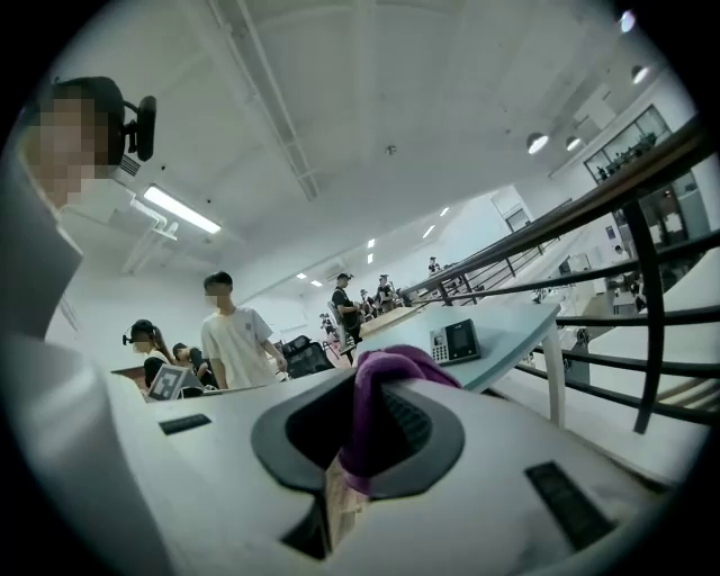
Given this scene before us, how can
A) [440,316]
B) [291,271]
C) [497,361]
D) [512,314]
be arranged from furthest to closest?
[291,271]
[440,316]
[512,314]
[497,361]

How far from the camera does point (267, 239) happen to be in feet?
10.191

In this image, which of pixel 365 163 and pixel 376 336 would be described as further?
pixel 365 163

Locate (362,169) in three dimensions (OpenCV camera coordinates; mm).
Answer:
(30, -2380, 3170)

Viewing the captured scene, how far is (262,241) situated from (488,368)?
12.356 feet

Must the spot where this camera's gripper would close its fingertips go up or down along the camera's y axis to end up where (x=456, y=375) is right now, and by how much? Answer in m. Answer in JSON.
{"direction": "down", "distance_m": 0.210}

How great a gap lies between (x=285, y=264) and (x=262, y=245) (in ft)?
2.231

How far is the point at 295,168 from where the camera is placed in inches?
89.62

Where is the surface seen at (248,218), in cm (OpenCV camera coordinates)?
(-220.4, -123.6, 281.5)

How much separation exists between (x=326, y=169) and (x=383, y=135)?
3.977 ft

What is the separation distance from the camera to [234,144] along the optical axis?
149.8 cm

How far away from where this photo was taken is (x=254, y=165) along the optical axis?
6.419 ft

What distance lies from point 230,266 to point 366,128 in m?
3.738

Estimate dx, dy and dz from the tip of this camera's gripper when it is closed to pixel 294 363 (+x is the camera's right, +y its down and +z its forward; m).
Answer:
(-0.700, 0.807, 1.501)

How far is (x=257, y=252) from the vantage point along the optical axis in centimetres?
308.8

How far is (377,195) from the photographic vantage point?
3116 millimetres

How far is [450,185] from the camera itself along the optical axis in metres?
3.126

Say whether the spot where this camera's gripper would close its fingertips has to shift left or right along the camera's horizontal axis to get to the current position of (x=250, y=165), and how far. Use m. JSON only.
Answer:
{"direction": "left", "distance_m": 1.617}

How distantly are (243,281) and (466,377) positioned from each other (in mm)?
3788

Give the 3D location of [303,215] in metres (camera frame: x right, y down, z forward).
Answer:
(-1.155, -1.329, 3.127)

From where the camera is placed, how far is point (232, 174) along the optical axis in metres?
1.866

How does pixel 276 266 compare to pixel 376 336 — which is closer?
pixel 376 336

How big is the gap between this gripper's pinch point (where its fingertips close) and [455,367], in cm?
49.3

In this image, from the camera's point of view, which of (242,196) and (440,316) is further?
(242,196)

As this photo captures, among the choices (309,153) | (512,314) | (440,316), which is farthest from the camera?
(309,153)

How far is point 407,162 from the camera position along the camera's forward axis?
10.101 ft

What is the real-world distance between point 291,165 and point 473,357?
304.8 cm
